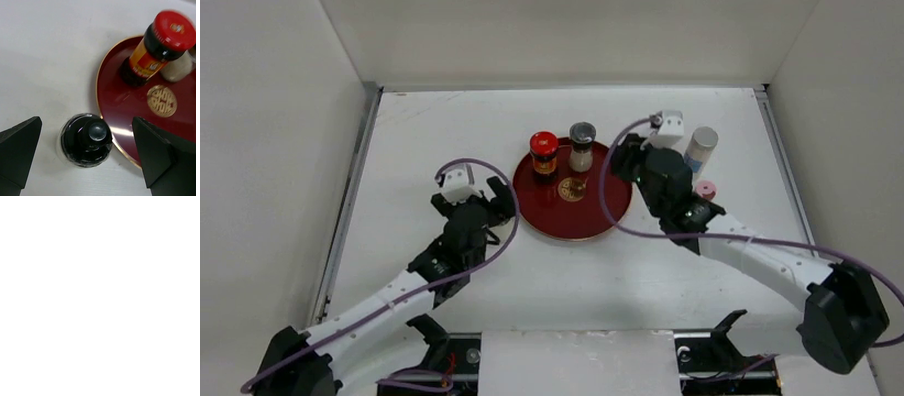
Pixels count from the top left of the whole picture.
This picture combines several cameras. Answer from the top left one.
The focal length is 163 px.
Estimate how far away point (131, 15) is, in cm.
40.8
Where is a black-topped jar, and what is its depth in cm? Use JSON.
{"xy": [86, 139], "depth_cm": 14.4}
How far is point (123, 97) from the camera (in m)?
0.321
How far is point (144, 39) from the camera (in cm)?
24.4
